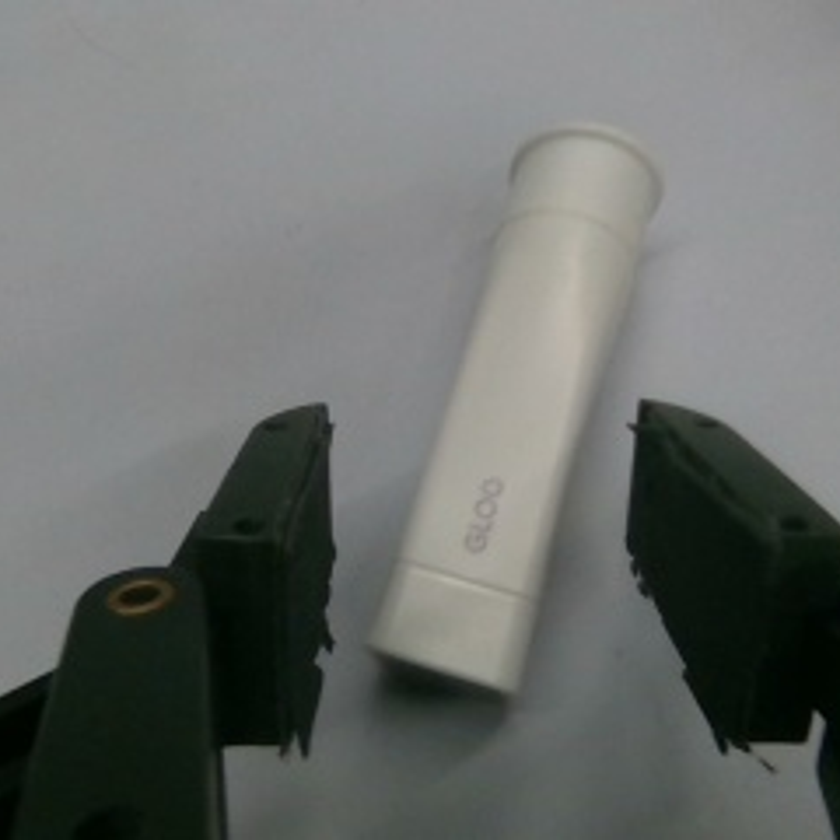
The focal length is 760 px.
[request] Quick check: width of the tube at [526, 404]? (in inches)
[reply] The tube at [526, 404]: about 0.8 inches.
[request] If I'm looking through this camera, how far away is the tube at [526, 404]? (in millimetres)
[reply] It's 109 millimetres away.
